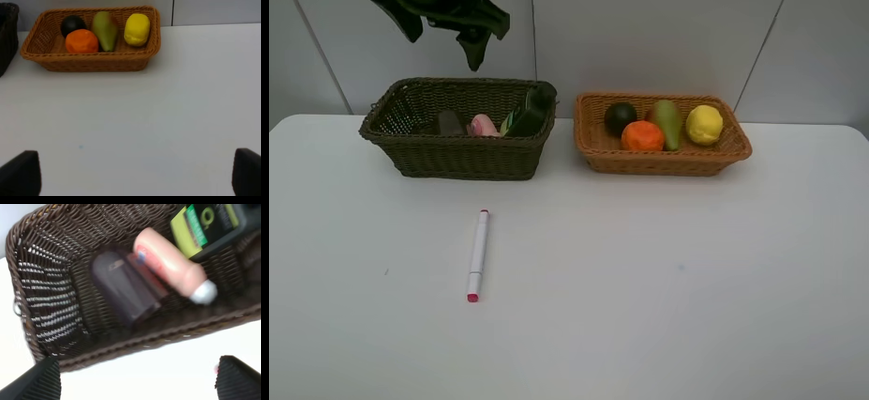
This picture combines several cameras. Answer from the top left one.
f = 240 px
fingertips → the orange-tan basket near (x=94, y=61) (cm): 41.6
